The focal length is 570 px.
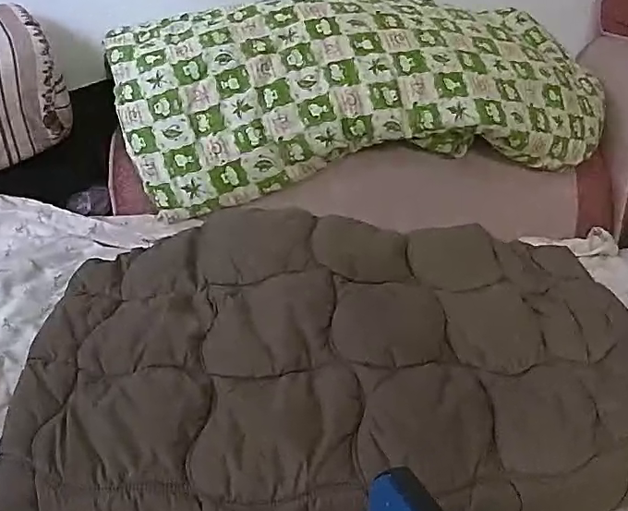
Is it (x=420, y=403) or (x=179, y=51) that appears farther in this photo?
(x=179, y=51)

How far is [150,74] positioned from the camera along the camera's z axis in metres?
0.725

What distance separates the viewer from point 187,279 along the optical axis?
1.482ft

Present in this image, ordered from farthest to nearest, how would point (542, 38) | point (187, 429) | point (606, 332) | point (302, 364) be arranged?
1. point (542, 38)
2. point (606, 332)
3. point (302, 364)
4. point (187, 429)

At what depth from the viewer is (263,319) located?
16.16 inches

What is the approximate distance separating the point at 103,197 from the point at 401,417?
0.629 meters

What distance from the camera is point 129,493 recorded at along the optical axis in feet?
0.929

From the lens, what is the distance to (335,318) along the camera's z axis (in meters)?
0.416

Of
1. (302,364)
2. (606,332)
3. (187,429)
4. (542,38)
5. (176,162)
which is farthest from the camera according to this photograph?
(542,38)

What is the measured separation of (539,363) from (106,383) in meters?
0.324

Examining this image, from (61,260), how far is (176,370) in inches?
15.83

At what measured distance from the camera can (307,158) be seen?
73.2cm

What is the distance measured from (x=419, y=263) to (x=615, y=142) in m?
0.634

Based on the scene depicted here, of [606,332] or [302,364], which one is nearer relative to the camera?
[302,364]

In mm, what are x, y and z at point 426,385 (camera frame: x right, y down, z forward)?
(76, 82, 366)

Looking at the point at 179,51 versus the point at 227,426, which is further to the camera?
the point at 179,51

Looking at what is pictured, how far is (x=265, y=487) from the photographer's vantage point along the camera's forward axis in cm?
29.5

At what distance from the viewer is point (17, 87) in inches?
26.97

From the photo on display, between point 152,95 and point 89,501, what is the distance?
22.51 inches

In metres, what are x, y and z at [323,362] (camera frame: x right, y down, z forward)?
(0.008, 0.071, 0.379)

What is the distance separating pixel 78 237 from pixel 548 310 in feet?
1.907

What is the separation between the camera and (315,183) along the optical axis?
0.770 m

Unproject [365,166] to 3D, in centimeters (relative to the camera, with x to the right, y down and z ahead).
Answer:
(7.4, -12.2, 79.0)
